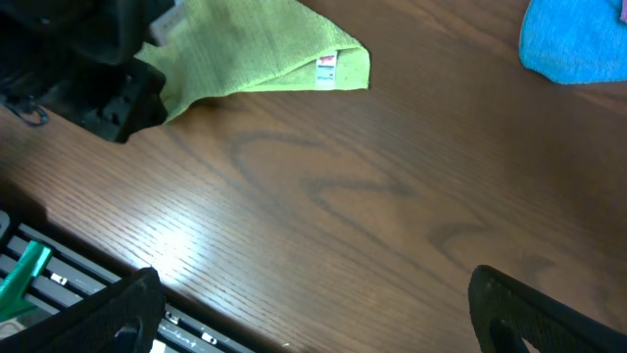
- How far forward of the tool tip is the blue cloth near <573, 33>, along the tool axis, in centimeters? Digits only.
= 31.1
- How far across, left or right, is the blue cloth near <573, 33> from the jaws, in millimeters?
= right 288
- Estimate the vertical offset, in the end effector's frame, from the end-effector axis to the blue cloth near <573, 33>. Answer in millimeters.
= up 69
